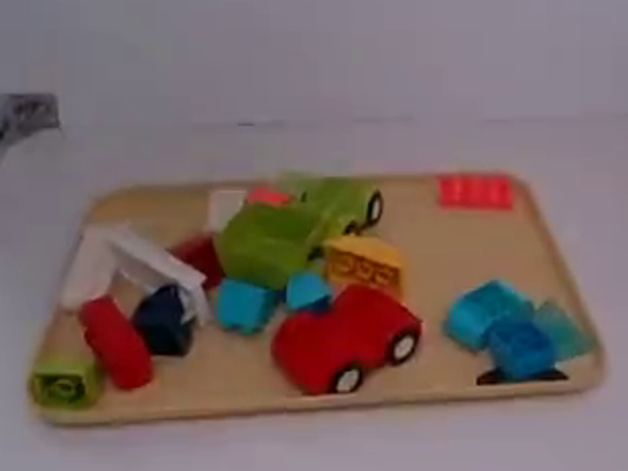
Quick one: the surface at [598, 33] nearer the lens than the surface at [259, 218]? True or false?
false
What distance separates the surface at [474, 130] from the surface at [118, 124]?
roughly 0.366m
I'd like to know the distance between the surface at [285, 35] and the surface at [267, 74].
roughly 0.045m
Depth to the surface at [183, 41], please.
roughly 0.789m
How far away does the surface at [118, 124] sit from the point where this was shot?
roughly 0.841m
